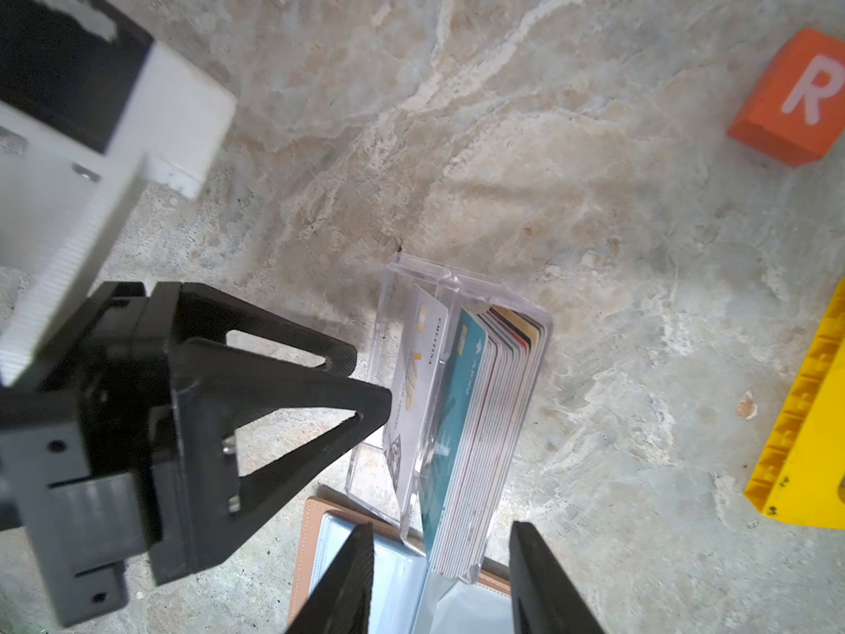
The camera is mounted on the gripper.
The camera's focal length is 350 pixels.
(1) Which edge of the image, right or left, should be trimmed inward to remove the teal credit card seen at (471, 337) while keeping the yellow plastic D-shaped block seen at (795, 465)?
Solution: left
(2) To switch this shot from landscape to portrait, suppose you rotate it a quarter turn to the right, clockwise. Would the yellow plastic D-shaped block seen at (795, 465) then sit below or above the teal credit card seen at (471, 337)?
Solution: below
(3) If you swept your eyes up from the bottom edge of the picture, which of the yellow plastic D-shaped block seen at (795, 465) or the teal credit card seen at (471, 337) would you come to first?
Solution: the yellow plastic D-shaped block
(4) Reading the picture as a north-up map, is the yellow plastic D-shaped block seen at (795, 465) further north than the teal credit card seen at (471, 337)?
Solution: no
